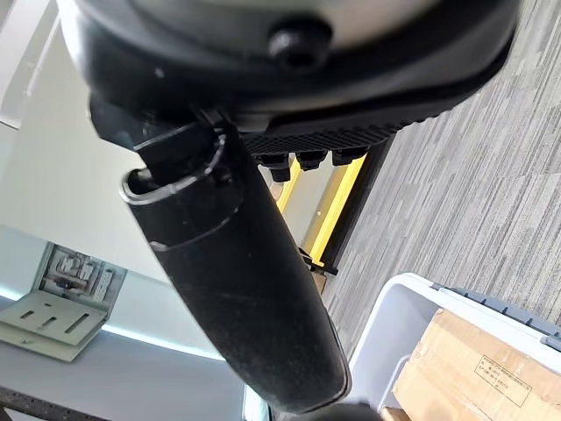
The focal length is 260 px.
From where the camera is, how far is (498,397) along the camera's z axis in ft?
1.136

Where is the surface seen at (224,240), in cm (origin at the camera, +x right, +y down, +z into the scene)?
(-1.4, 0.6, 6.4)

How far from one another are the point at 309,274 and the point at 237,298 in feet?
0.080

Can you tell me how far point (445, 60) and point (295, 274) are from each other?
61 millimetres

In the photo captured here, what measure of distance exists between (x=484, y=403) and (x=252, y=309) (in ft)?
1.537

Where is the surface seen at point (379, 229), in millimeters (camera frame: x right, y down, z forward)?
(529, 71, 1411)

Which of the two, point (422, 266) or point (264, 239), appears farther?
point (422, 266)

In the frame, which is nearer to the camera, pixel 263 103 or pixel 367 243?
pixel 263 103

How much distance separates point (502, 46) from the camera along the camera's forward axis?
0.193 ft

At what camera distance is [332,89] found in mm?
60

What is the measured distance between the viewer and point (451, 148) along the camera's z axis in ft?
3.749

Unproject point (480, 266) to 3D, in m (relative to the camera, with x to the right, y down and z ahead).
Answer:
(0.617, 0.156, 0.817)

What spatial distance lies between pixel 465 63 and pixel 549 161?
3.334ft

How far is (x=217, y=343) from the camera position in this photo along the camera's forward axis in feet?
0.242

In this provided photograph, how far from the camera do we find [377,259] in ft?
4.345

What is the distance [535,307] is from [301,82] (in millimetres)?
877

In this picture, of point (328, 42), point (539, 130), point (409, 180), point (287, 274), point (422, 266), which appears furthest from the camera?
point (409, 180)

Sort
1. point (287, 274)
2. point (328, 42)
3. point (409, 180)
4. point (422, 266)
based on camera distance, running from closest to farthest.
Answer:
point (328, 42)
point (287, 274)
point (422, 266)
point (409, 180)

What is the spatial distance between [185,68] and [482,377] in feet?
1.705

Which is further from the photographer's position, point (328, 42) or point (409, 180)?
point (409, 180)

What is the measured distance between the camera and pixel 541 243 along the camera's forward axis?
693 mm

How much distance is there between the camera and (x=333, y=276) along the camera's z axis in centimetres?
170.1

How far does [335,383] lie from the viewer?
0.292ft
